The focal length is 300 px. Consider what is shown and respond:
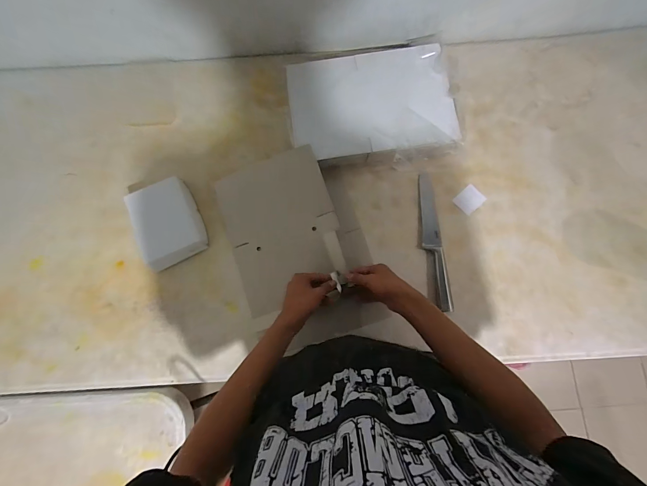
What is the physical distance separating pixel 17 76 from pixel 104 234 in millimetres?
363

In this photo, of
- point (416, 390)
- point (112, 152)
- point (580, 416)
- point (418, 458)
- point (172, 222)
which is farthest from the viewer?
point (580, 416)

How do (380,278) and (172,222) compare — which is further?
(172,222)

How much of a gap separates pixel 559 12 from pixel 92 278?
1.168 m

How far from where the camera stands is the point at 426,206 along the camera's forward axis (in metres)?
0.670

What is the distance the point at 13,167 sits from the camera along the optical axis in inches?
25.43

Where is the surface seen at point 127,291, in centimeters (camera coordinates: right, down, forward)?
(-41.8, 10.3, 64.6)

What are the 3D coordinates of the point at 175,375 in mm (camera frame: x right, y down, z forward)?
(-294, 262, 599)

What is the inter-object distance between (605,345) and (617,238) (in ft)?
0.721

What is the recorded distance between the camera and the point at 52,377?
0.593 meters

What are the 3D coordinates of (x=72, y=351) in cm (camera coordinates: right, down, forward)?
(-50.0, 21.7, 60.3)

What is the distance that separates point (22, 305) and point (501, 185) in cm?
100.8

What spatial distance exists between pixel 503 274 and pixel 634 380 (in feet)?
3.930

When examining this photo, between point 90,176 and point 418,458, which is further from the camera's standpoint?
point 90,176

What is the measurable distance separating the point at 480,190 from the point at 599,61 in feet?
1.287

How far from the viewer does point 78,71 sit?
2.102 ft

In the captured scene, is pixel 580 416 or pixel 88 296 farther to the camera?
pixel 580 416

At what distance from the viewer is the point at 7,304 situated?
1.923ft

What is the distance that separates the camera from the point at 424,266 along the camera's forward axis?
25.40 inches

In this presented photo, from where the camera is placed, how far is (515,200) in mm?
658

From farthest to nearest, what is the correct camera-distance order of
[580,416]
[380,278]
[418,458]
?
[580,416], [380,278], [418,458]

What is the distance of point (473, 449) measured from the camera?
25.8 cm

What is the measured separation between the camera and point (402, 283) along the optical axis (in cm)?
54.5
